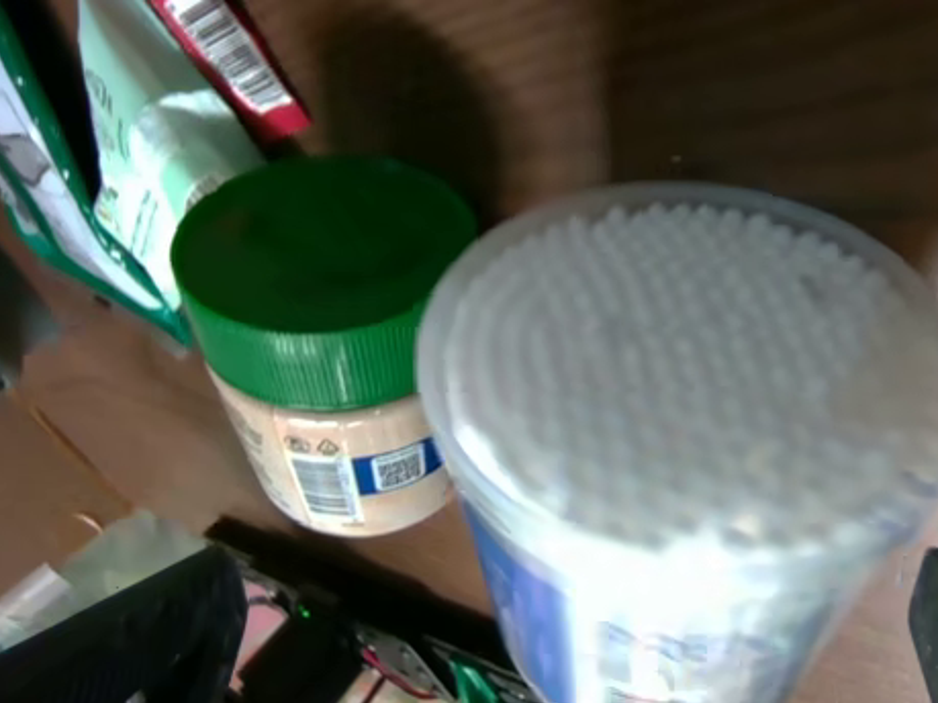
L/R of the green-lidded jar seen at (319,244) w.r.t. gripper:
Left
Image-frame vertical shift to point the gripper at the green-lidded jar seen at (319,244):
Up
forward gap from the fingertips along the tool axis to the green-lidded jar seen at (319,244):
6.9 cm
